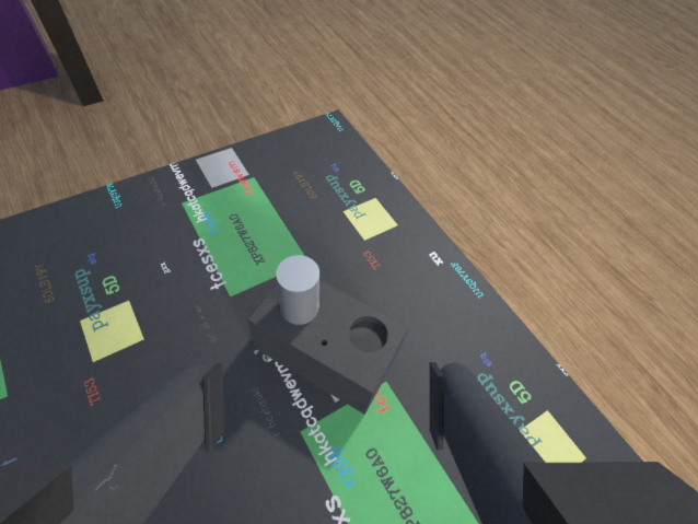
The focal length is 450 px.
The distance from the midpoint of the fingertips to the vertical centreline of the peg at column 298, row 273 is 0.138 m.
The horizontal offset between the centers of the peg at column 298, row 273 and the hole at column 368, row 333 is 0.063 m.
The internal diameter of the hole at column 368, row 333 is 0.033 m.
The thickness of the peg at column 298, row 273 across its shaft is 0.033 m.
